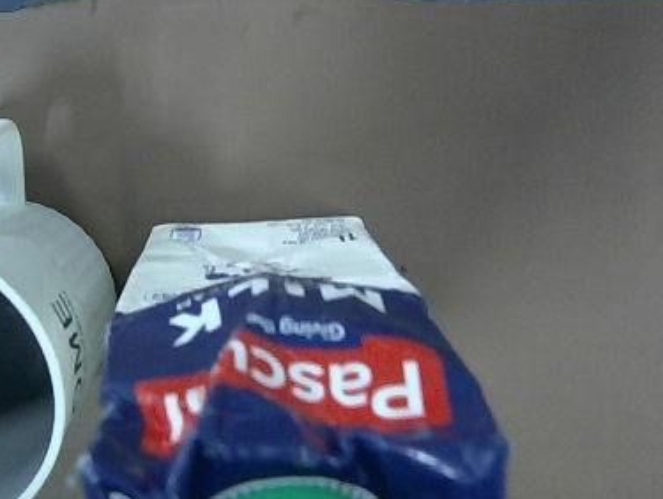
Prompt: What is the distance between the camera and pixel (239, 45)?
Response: 279 millimeters

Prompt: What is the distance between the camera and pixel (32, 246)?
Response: 229 millimeters

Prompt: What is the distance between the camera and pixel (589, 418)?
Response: 319 millimeters

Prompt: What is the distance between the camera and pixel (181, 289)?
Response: 196 millimeters

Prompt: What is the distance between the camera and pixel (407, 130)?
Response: 291 millimeters

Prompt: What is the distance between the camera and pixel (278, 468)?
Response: 118 millimeters

